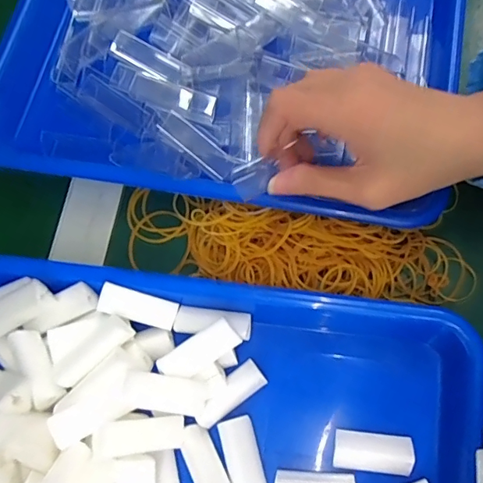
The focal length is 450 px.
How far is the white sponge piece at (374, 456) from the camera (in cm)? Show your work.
Opposite edges: (333, 448), (415, 458)
Actual span ~ 4.8 cm
Apparent span = sqrt((415 - 333)**2 + (458 - 448)**2) = 83 px
Distance from the camera = focal length * actual span / apparent span = 450 * 4.8 / 83 = 26.0 cm
